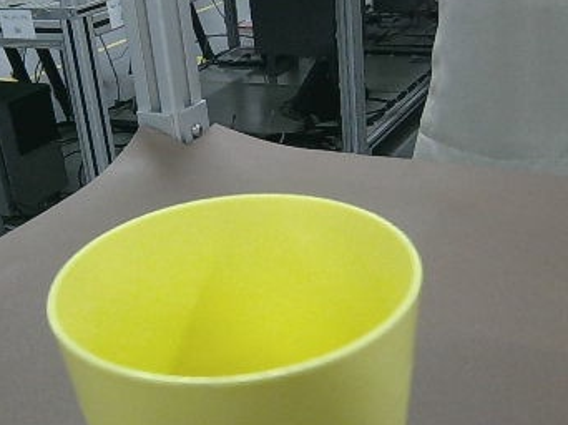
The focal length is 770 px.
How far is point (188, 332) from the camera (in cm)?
21.0
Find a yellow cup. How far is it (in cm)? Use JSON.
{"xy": [233, 329], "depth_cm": 21.4}
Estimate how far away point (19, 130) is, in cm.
196.2
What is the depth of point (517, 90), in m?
0.958
